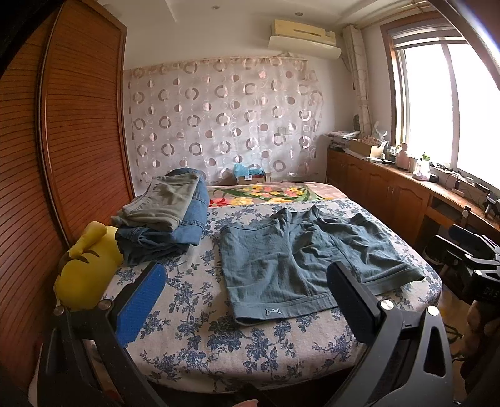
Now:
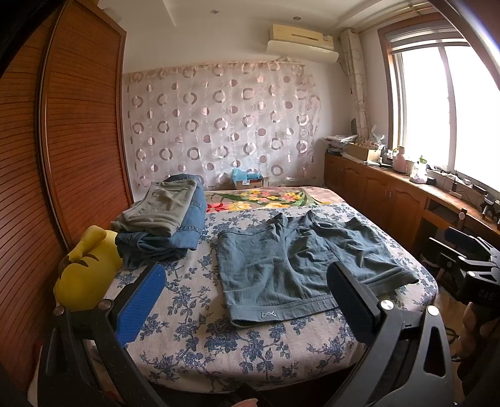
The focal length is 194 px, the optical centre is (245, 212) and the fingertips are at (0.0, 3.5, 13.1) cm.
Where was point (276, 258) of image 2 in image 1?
[280, 254]
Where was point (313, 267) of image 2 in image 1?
[318, 263]
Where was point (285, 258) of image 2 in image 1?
[289, 254]
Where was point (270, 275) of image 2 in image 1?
[274, 271]
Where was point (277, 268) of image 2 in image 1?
[282, 264]
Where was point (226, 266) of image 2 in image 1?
[229, 261]
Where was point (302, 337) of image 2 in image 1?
[308, 335]
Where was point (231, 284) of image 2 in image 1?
[235, 281]
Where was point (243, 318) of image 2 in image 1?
[247, 315]
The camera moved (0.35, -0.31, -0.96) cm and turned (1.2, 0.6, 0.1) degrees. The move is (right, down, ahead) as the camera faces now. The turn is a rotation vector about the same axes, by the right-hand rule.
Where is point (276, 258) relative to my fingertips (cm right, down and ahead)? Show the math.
In image 1: (280, 254)
Lens distortion: small
Corrected for the turn = (280, 254) rotated by (-1.2, -0.6, -0.1) degrees = (278, 258)
Parallax in x = 278 - 276 = 2 px, too small to triangulate
Estimated depth ≈ 37.4 cm
Right of the camera ≈ 6.1 cm
Down from the camera ≈ 9.2 cm
Offset = (right, down, depth) - fingertips = (6.1, 9.2, 37.4) - (0.0, 3.5, 13.1) = (6.1, 5.7, 24.3) cm
If I closed now, would that point be between the fingertips? no
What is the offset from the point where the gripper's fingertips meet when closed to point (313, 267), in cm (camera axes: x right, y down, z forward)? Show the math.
In image 1: (318, 263)
Lens distortion: small
Corrected for the turn = (318, 263) rotated by (-1.2, -0.6, -0.1) degrees = (316, 267)
Parallax in x = 316 - 313 = 3 px, too small to triangulate
Estimated depth ≈ 35.2 cm
Right of the camera ≈ 13.3 cm
Down from the camera ≈ 10.8 cm
Offset = (right, down, depth) - fingertips = (13.3, 10.8, 35.2) - (0.0, 3.5, 13.1) = (13.3, 7.3, 22.1) cm
If I closed now, would that point be between the fingertips? no
